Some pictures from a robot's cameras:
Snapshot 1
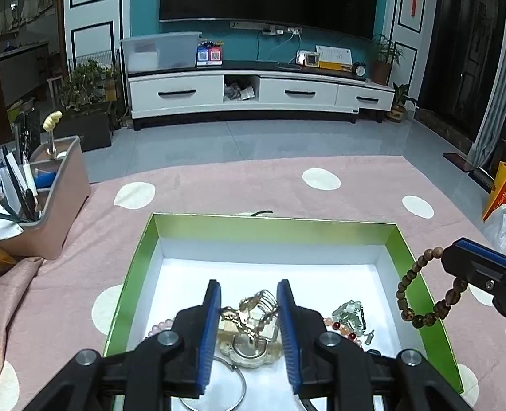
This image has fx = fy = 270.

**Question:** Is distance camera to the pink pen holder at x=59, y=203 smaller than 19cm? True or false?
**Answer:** False

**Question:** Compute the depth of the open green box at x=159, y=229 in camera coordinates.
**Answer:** 28.4cm

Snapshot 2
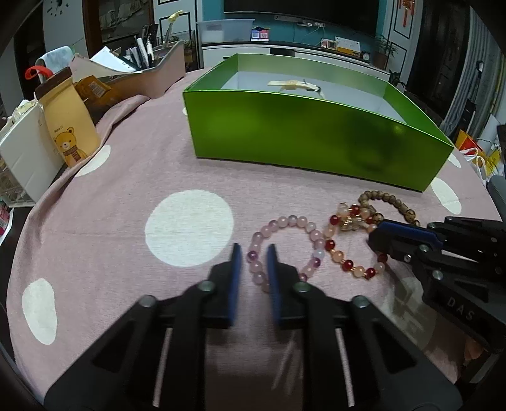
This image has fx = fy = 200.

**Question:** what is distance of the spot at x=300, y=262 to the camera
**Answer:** 12.7cm

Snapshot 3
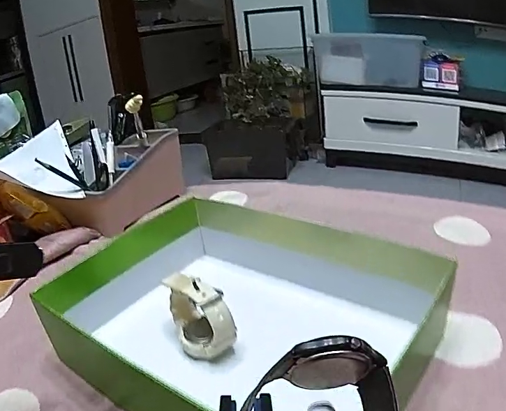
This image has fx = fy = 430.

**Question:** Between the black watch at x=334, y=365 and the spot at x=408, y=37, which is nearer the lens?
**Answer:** The black watch at x=334, y=365

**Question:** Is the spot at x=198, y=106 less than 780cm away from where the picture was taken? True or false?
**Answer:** True

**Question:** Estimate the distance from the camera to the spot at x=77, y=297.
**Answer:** 35.2cm

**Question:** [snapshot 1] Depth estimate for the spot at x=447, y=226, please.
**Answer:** 40.9cm

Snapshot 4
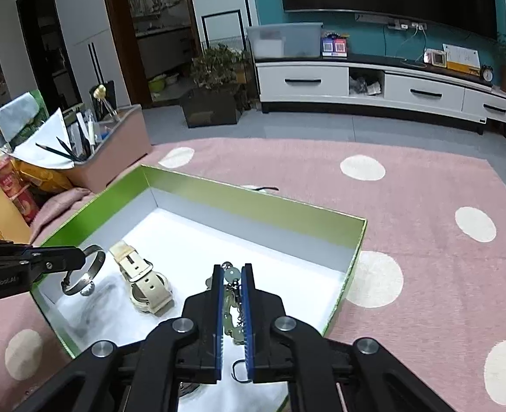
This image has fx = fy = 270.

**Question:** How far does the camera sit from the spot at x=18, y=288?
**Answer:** 11.1cm

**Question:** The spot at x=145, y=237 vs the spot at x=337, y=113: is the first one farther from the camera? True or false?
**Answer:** False

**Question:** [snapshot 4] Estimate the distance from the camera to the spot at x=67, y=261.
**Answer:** 17.5cm

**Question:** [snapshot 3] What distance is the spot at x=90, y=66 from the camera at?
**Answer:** 268.5cm

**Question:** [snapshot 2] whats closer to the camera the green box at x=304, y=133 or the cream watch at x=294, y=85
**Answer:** The green box

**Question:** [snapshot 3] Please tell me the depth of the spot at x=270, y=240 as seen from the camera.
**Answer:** 40.8cm

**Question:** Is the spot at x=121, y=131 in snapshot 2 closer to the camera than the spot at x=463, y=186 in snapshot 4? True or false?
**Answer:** True

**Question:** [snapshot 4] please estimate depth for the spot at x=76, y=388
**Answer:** 4.4cm

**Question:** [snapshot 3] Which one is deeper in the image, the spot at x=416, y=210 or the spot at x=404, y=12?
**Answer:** The spot at x=404, y=12

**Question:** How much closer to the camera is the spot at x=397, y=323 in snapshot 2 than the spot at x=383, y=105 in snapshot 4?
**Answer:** 141.9cm

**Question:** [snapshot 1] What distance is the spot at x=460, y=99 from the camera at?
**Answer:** 208.3cm

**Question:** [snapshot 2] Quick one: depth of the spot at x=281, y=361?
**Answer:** 8.5cm

